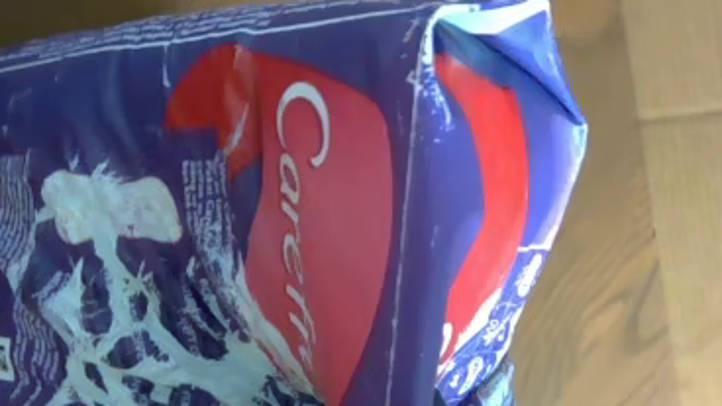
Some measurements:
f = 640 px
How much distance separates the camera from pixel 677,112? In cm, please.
45.1 cm
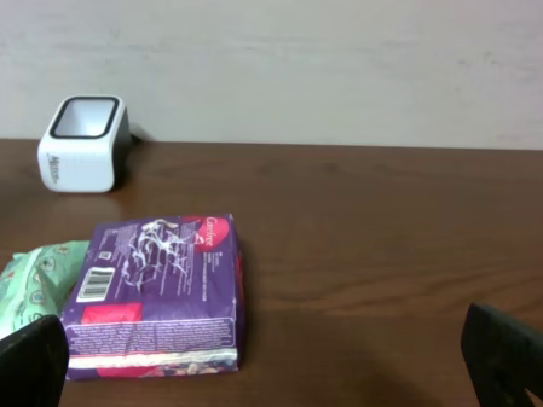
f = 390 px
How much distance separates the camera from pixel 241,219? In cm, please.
43.2 cm
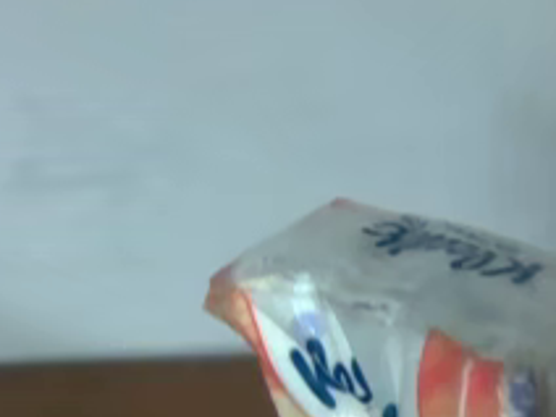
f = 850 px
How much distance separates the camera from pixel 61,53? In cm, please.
30.7 cm
